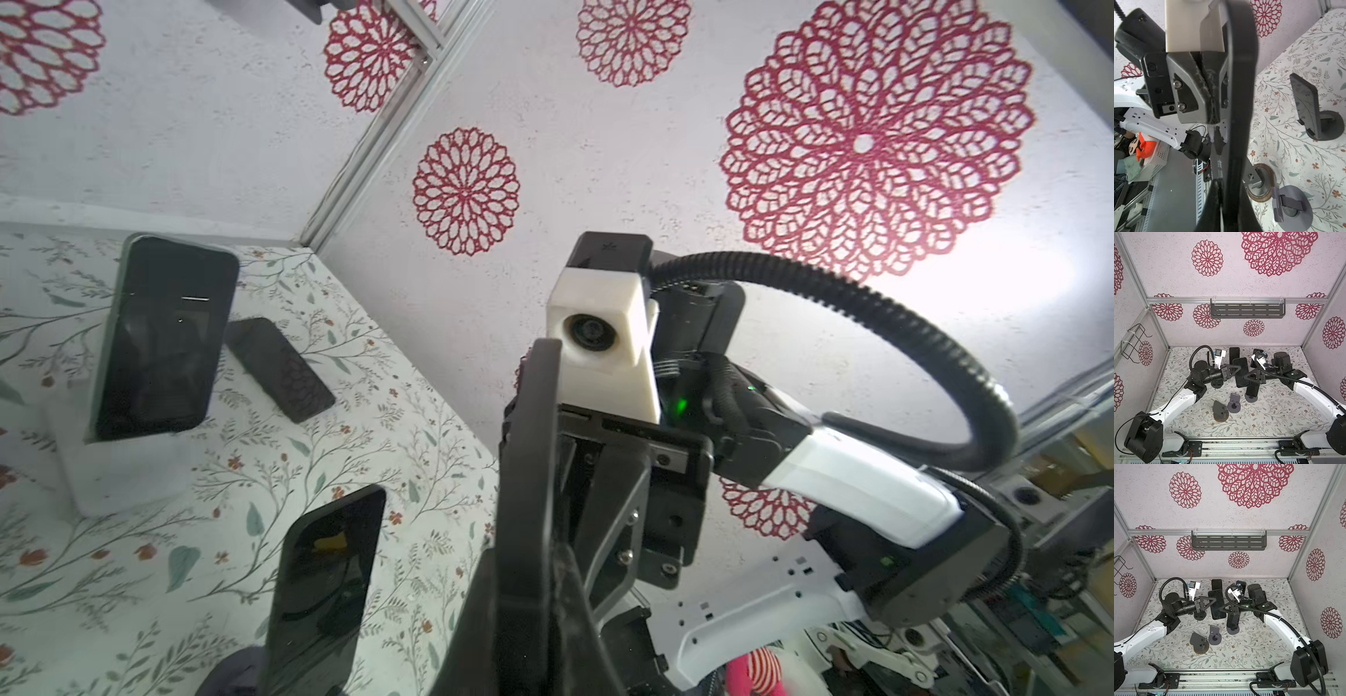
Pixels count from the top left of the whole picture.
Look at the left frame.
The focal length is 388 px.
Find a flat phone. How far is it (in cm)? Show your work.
Location: (276, 375)
Edges: (238, 321), (316, 414)
Size in pixels = √((316 − 238)² + (414 − 321)²) = 121 px
Real size ≈ 15.1 cm
Depth = focal length × real size / size in pixels = 388 × 15.1 / 121 = 48.4 cm
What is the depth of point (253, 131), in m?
0.546
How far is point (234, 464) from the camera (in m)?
0.386
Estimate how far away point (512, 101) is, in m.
0.670
